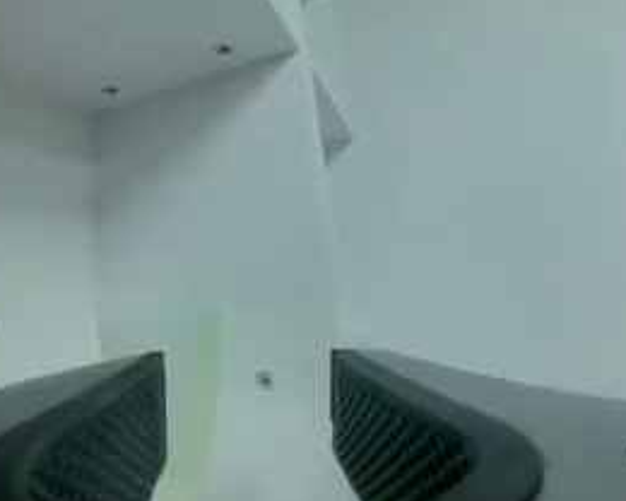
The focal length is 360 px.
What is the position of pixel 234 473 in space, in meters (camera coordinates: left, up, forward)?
(0.062, -0.202, 0.306)

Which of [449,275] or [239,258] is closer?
[239,258]

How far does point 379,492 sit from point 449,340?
61.7 cm

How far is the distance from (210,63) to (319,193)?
0.480 feet

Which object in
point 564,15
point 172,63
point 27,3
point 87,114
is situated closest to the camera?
point 27,3

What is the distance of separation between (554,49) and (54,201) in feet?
2.886

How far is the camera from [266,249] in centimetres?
28.9

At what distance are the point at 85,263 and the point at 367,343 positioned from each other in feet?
1.286

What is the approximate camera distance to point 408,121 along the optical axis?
678 millimetres

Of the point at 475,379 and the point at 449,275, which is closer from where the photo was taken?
the point at 475,379

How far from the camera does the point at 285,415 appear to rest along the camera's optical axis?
0.942 ft

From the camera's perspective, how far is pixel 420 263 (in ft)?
2.195

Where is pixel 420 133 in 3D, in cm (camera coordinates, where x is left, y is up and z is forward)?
(-21.0, 21.6, 67.2)

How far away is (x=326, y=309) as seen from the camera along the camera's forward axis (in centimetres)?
28.2

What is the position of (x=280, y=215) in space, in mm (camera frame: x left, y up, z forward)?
(25, 27, 286)

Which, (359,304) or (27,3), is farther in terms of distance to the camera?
(359,304)

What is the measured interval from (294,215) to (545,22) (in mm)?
739

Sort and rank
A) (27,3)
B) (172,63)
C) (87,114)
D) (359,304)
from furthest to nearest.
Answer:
(359,304) > (87,114) > (172,63) > (27,3)

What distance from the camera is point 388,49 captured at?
0.690 metres

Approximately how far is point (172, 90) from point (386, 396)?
0.323 m

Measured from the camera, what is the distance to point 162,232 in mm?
310

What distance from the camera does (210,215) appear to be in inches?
11.74

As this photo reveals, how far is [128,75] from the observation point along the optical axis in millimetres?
267
